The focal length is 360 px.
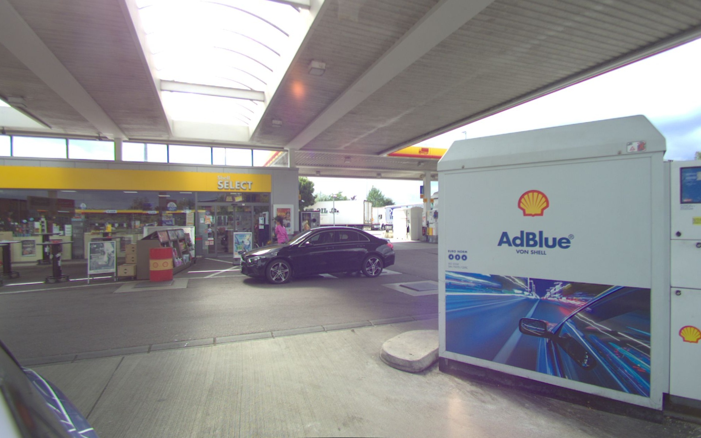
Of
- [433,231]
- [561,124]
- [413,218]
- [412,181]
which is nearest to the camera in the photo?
[561,124]

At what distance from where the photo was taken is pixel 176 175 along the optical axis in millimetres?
15451

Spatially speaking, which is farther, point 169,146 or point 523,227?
point 169,146

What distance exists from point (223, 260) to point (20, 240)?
24.1ft

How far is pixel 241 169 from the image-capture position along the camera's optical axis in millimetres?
16454

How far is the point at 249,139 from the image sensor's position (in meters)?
15.6

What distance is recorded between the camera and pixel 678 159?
2618 mm

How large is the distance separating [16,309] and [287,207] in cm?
1096

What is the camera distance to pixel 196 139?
15.2m

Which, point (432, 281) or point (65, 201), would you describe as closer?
point (432, 281)

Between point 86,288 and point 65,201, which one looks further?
point 65,201

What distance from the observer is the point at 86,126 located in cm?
1316

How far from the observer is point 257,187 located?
1664 centimetres

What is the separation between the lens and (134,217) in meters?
21.9

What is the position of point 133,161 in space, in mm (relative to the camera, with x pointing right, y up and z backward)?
(-8798, 2283, -15132)

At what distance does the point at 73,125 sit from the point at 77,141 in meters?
1.87

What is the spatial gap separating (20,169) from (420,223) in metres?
22.7

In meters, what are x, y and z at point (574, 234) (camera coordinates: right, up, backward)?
(1.87, -0.13, -2.98)

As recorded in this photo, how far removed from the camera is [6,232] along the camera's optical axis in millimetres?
13716

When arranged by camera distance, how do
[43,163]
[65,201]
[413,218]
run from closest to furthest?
1. [43,163]
2. [65,201]
3. [413,218]

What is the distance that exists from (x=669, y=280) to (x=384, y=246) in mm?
8134

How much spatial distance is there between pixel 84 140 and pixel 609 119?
1740cm

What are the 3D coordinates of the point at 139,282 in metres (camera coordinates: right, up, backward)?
(-5.68, -1.74, -10.08)
